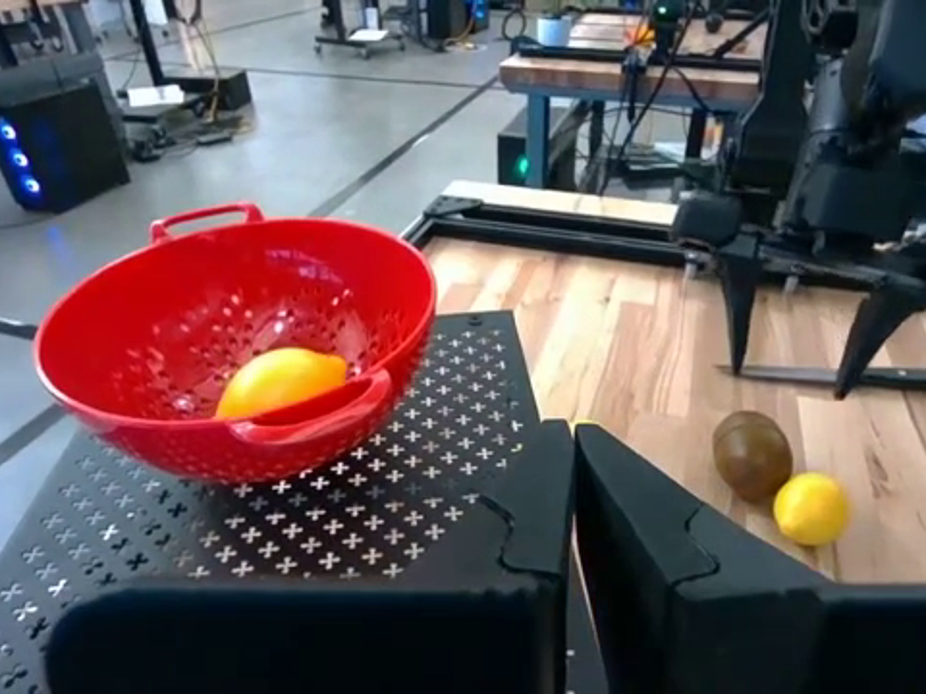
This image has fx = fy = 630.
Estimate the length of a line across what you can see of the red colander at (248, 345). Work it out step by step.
Real span: about 14.6 cm
Endpoints: (53, 309), (411, 375)
Apparent span = sqrt((411 - 53)^2 + (375 - 309)^2) = 364 px
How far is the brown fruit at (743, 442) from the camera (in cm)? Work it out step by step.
Real span: about 5.9 cm
Endpoints: (725, 417), (777, 489)
Apparent span = sqrt((777 - 725)^2 + (489 - 417)^2) = 89 px
Distance = focal length * real span / apparent span = 630 * 5.9 / 89 = 41.8 cm
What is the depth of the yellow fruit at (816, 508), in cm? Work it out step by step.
Real span: about 4.4 cm
Endpoints: (774, 508), (847, 508)
Apparent span = 847 - 774 = 73 px
Distance = focal length * real span / apparent span = 630 * 4.4 / 73 = 38.0 cm
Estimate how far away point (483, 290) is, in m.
0.678
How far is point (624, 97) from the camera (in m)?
1.670
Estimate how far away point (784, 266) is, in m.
0.676
